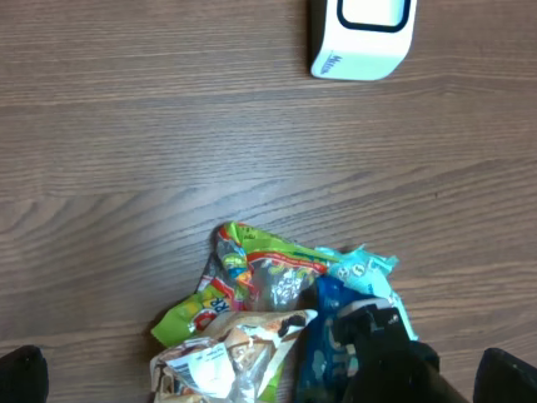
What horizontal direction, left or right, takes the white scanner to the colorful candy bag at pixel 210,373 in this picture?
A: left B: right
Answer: A
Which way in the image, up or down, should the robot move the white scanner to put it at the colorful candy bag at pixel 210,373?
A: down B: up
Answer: A
